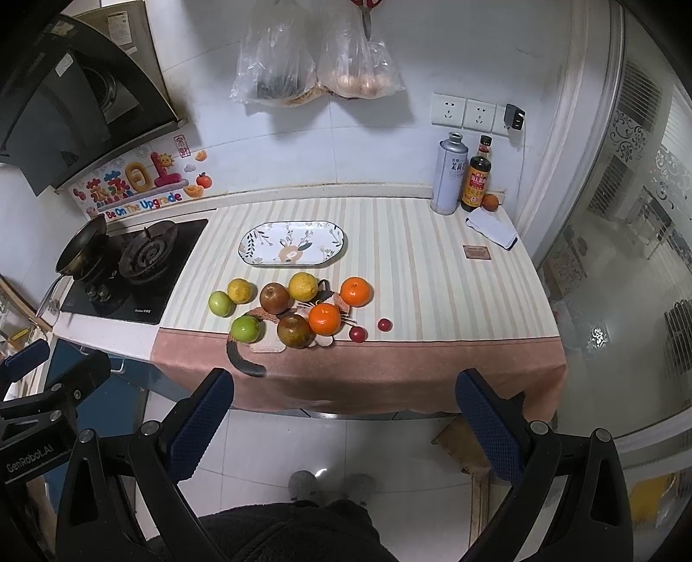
Which of the two, point (x=294, y=497) or point (x=418, y=350), is further from the camera? Answer: The more distant is point (x=294, y=497).
What depth would a depth sensor at the camera report for point (x=438, y=448)? No need to be exact. Answer: I'd estimate 1027 millimeters.
Estimate how far from the lens point (x=235, y=273) is. No need to be exact. Answer: 649 millimeters, roughly.
What's the range from the camera to point (x=119, y=304)? No need to be exact. Answer: Roughly 616 millimeters.
Point (x=318, y=232) is how far from the camera? No need to be exact. Answer: 696 millimeters.
How far is point (x=306, y=463) from where the picture was taken? No need to be exact. Answer: The camera is 1029 millimeters from point (x=306, y=463).
